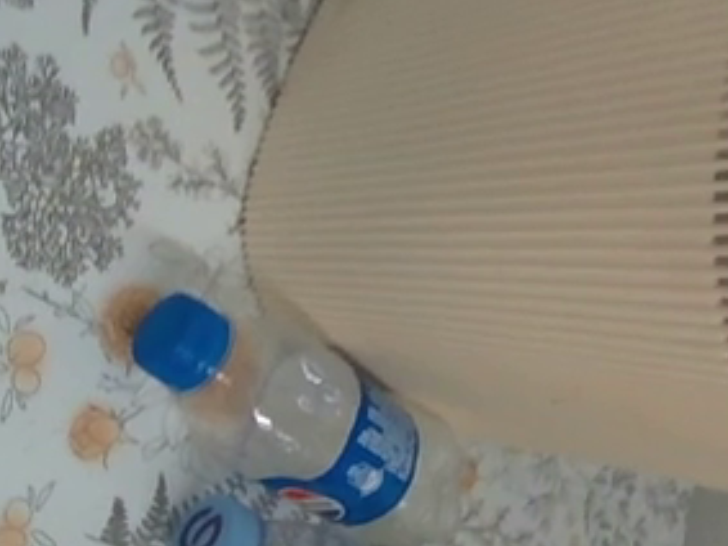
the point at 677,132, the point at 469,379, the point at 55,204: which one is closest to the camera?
the point at 677,132

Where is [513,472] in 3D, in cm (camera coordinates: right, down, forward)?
(8.3, 11.0, 55.2)

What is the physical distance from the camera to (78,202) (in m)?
0.349

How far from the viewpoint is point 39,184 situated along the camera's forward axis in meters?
0.339

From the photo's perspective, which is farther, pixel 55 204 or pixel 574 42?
pixel 55 204

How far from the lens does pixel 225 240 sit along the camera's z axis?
15.62 inches

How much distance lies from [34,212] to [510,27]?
16.7cm

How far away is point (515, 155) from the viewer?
31.3 cm

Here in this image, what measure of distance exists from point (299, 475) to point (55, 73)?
161 mm

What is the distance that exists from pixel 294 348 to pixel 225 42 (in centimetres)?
12.3

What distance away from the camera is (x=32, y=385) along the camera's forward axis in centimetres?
33.7

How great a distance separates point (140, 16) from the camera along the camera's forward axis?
367 mm

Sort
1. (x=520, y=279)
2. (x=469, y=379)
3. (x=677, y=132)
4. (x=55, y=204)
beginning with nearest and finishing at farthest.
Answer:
(x=677, y=132)
(x=520, y=279)
(x=55, y=204)
(x=469, y=379)

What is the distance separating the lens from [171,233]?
37.8 centimetres

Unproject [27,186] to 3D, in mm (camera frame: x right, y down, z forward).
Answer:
(-107, -28, 336)

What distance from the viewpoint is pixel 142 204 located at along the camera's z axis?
369 millimetres

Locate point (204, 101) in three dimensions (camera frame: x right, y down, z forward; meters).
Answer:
(-0.059, -0.064, 0.389)

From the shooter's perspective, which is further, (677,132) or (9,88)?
(9,88)

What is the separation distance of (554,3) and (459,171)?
0.064 m

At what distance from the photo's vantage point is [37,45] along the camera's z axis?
338 millimetres

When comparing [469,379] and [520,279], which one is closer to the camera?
[520,279]

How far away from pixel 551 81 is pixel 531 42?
0.067ft

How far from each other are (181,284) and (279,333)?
42mm
